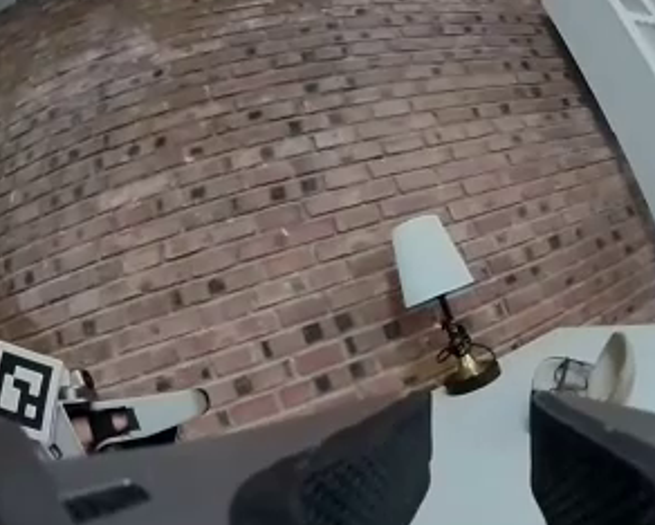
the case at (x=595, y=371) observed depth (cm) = 36.0
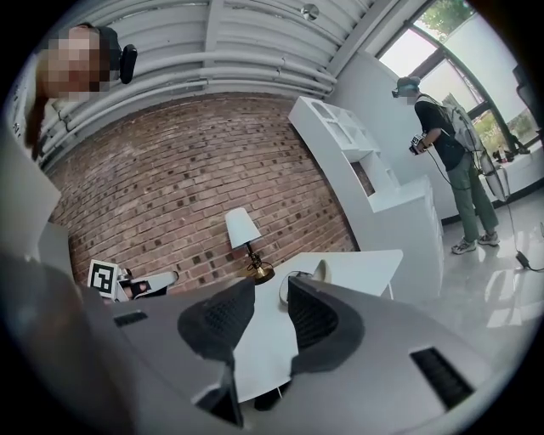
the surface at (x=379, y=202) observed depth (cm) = 87.1
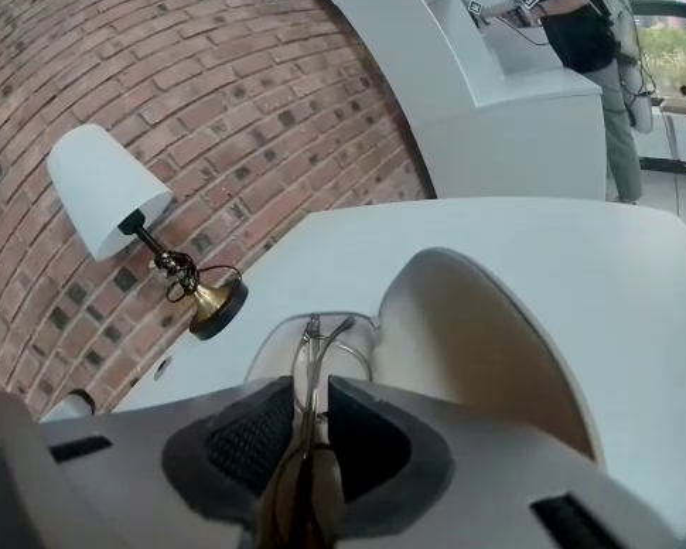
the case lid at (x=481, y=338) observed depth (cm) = 7.9
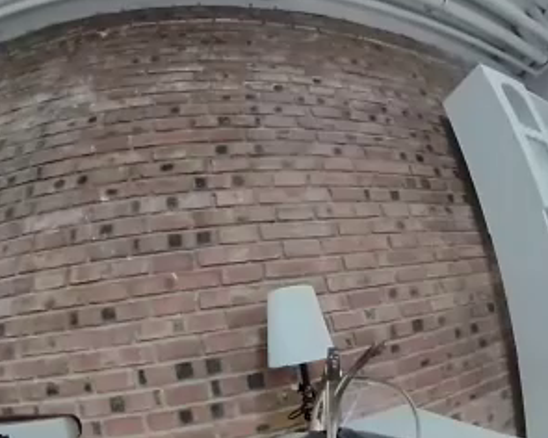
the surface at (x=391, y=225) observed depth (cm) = 90.0
